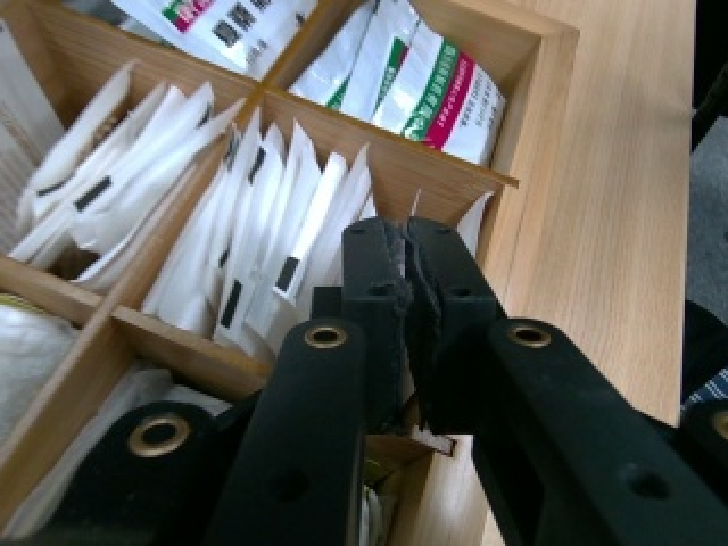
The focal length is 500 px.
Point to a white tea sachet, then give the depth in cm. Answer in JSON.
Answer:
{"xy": [315, 235], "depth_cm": 11.9}

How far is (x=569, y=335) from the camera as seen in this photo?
19.7 centimetres

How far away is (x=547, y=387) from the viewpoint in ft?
0.21

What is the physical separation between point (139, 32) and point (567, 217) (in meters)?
0.18

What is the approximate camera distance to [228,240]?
106 millimetres

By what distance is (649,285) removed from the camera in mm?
216

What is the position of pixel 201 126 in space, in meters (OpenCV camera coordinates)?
(-0.041, -0.037, 0.125)

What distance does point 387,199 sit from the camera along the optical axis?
0.456 ft

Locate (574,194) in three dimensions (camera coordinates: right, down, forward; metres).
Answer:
(0.100, -0.037, 0.234)

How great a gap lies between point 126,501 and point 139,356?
0.06 meters

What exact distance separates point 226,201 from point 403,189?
5.0 centimetres

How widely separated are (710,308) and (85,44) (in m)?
1.20

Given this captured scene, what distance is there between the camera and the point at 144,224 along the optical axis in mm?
109

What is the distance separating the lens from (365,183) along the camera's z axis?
0.431 feet

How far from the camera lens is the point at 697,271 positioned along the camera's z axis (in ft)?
3.49

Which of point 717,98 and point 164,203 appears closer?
point 164,203

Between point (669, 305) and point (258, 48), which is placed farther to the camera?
point (669, 305)

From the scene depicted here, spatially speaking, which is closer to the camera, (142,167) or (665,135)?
(142,167)
